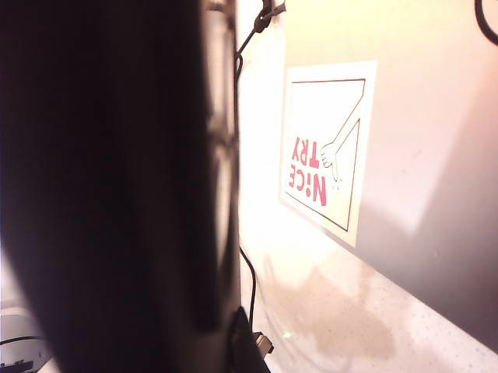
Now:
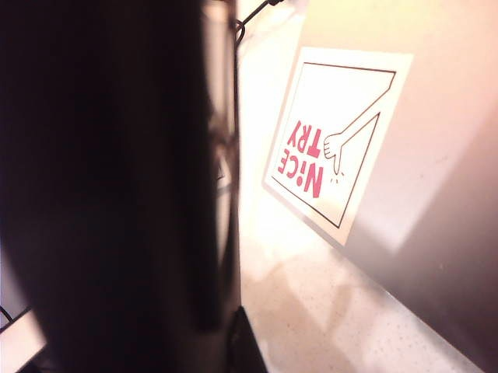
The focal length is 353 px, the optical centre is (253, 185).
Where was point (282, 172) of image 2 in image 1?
[292, 187]
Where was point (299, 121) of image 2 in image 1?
[297, 137]
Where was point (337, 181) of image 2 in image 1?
[338, 187]
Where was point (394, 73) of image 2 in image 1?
[364, 80]
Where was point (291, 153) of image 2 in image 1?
[297, 167]
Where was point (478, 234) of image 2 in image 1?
[459, 219]
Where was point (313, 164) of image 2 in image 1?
[316, 174]
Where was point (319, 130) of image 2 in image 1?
[315, 142]
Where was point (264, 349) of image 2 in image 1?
[314, 357]
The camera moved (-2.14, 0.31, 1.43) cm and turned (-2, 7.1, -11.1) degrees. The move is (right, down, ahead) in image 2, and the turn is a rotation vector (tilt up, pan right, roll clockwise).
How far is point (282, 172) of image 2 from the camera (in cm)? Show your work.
Same point in image 1: (292, 187)
Lens distortion: small
Without the rotation = (292, 187) rotated by (2, -7.1, 11.1) degrees = (248, 178)
Disparity in x = 248 - 282 = -34 px
Pixels from centre = 248 - 253 = -5 px
Depth = (focal length × move right - pixels from centre × move ahead) / disparity = (353 × (-2.14) - (-5) × 1.43) / (-34) = (-755.42 - (-7.15)) / (-34) = -748.27 / (-34) = 22.0 cm
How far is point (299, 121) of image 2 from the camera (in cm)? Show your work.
Same point in image 1: (297, 137)
Lens distortion: small
Without the rotation = (297, 137) rotated by (2, -7.1, 11.1) degrees = (263, 130)
Disparity in x = 263 - 299 = -36 px
Pixels from centre = 263 - 253 = 10 px
Depth = (focal length × move right - pixels from centre × move ahead) / disparity = (353 × (-2.14) - 10 × 1.43) / (-36) = (-755.42 - 14.3) / (-36) = -769.72 / (-36) = 21.4 cm
